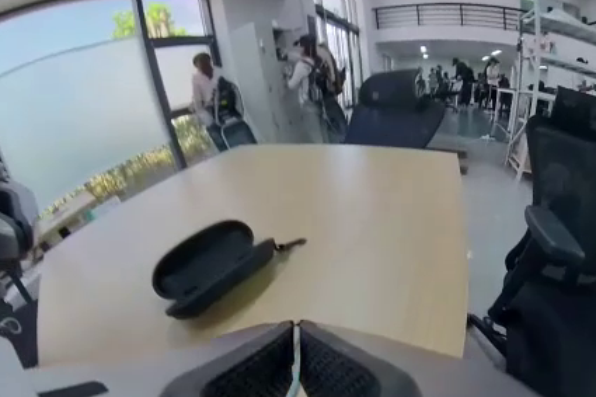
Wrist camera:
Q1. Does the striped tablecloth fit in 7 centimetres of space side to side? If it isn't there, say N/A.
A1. N/A

